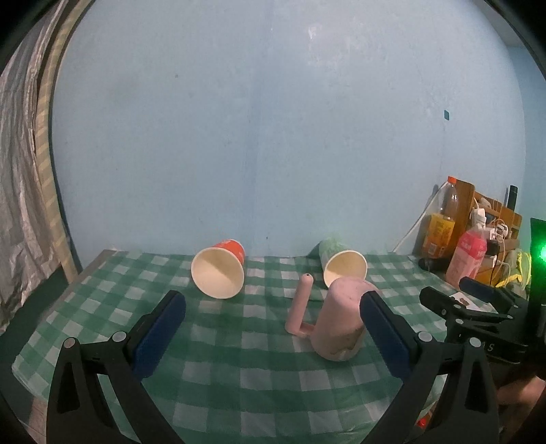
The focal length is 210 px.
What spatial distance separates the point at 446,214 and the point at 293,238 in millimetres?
517

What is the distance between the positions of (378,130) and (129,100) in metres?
0.569

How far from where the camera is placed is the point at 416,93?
376 millimetres

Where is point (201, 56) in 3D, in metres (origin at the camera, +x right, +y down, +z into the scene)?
(-0.143, -0.353, 0.301)

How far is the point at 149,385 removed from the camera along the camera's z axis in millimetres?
156

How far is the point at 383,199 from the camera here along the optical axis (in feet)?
1.575

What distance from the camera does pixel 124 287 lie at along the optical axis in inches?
11.86

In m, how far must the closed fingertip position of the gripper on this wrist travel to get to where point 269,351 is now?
0.163

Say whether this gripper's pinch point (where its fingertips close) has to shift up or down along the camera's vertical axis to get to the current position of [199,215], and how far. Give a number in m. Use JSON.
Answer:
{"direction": "up", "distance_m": 0.066}

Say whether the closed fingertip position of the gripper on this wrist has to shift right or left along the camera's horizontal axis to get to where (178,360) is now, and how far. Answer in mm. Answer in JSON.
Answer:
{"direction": "left", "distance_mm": 112}

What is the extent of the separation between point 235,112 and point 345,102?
240mm

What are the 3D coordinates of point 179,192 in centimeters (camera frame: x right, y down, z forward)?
(-19.0, -7.8, 40.2)

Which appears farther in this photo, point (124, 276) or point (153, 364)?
point (124, 276)

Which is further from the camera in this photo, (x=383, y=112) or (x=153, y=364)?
(x=383, y=112)

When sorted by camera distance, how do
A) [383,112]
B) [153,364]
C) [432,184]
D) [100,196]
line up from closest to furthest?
[153,364]
[100,196]
[383,112]
[432,184]

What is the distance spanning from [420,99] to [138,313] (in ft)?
2.619

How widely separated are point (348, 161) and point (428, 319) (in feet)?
1.237

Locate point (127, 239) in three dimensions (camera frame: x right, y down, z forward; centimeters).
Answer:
(-34.2, 2.1, 41.5)

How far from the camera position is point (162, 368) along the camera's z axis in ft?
0.602

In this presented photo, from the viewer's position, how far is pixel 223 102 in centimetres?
35.0

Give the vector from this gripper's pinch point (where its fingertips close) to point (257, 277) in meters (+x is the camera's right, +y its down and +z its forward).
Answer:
(-0.027, 0.057, 0.272)

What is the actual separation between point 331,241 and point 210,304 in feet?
0.924

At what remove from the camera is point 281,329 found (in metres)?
0.279

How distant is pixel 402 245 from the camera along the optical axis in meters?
0.542

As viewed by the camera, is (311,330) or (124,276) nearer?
(311,330)

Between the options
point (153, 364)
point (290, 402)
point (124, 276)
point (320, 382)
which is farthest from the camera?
point (124, 276)

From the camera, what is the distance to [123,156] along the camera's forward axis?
0.350 meters
